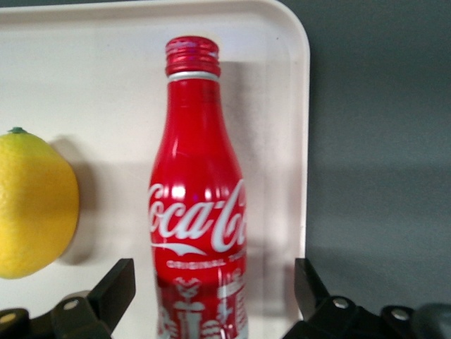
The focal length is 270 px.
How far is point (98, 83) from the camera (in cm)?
18.4
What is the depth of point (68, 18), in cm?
18.0
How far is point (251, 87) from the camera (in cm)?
17.5
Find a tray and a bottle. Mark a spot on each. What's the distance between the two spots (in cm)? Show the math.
Tray: at (83, 78), depth ≈ 18.4 cm
Bottle: at (196, 187), depth ≈ 12.8 cm
Difference in the image plane ≈ 11.0 cm
Depth difference = 18.4 - 12.8 = 5.6 cm
Distance = √(difference in the image plane² + depth difference²) = √(11.0² + 5.6²) = 12.3 cm
